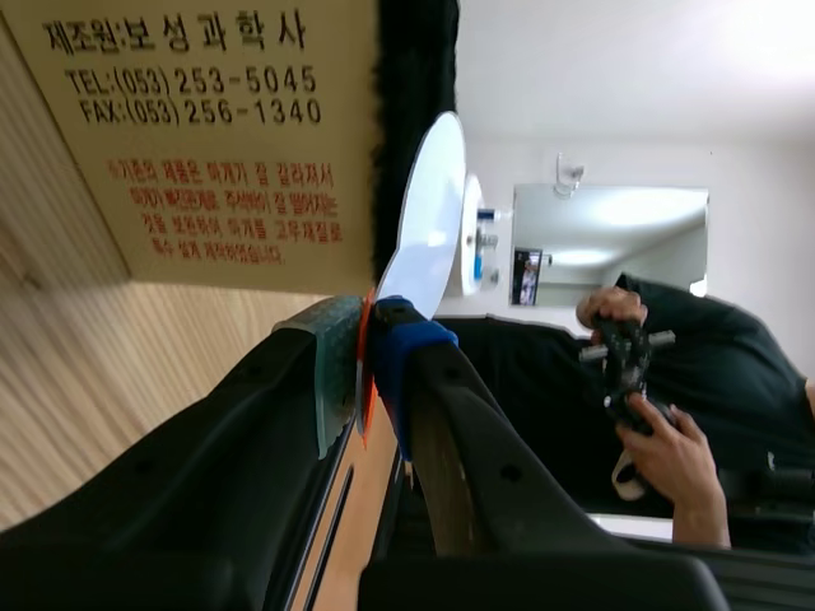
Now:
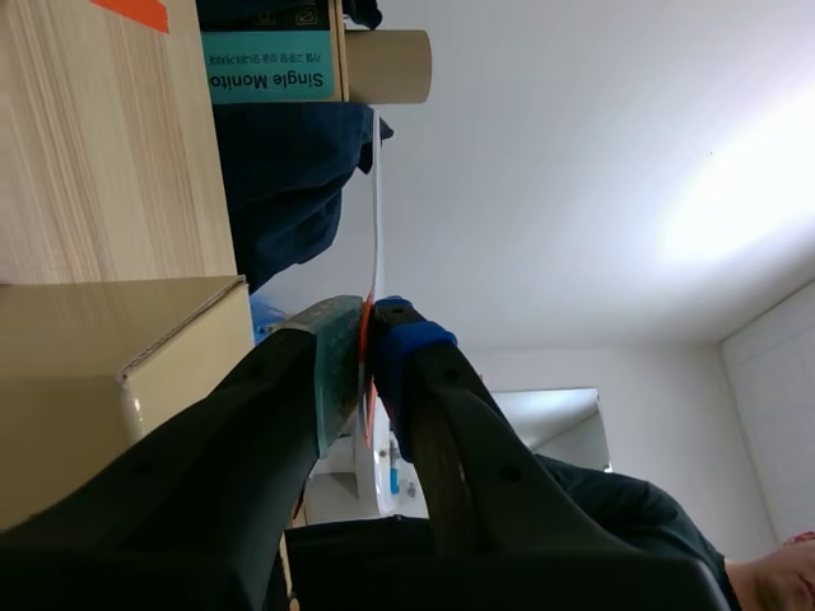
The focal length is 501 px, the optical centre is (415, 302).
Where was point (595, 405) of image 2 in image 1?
[702, 213]
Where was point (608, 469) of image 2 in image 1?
[701, 282]
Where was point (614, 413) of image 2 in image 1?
[724, 219]
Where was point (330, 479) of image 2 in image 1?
hidden
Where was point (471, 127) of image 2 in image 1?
out of view
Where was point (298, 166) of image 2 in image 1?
out of view
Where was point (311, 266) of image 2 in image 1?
hidden
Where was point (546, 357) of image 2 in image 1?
[658, 152]
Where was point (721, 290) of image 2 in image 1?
out of view
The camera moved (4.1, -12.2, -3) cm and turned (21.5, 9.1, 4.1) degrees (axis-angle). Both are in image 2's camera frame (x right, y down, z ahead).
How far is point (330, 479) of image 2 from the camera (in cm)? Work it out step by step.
Same point in image 1: hidden, so can't triangulate
Depth by eye ≈ 225.9 cm
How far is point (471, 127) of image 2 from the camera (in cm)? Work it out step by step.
Same point in image 1: out of view, so can't triangulate
Depth by eye ≈ 117.0 cm
